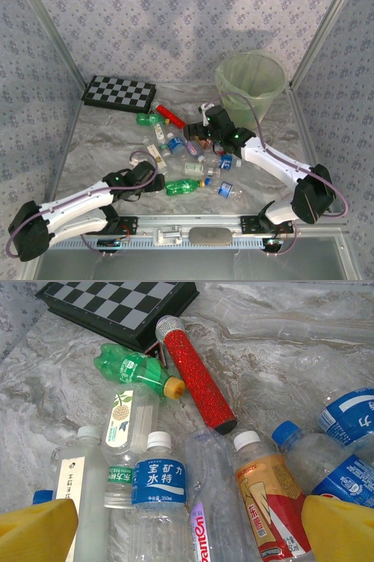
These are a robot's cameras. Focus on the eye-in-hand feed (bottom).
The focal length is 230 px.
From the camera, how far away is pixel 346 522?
2.72 inches

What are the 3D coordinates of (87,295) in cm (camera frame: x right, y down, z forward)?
(-21.0, -26.9, 48.3)

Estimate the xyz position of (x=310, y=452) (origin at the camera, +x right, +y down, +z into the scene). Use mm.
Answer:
(128, 32, 234)

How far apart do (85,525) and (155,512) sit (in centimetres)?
9.1

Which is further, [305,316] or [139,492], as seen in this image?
[305,316]

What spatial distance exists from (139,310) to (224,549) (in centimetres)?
39.9

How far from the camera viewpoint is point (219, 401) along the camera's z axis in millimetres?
299

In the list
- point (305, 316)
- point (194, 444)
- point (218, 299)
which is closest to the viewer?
point (194, 444)

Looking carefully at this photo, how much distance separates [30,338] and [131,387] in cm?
40.7

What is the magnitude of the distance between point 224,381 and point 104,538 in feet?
0.889

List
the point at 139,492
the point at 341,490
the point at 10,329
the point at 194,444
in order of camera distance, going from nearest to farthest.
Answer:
the point at 341,490
the point at 139,492
the point at 194,444
the point at 10,329

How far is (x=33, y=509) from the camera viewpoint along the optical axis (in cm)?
8.0

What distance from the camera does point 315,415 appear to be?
0.939 feet

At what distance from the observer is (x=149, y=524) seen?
23.1 cm

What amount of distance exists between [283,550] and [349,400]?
0.161 metres

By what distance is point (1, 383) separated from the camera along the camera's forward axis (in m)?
0.493

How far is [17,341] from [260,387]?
0.618 meters

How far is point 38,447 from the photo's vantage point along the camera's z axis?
0.389 m

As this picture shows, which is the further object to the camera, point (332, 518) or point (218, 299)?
point (218, 299)

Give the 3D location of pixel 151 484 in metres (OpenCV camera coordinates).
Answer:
(-0.037, 0.066, 0.243)

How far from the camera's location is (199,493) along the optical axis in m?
0.240

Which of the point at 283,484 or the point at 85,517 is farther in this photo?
the point at 85,517

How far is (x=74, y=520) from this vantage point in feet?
0.305
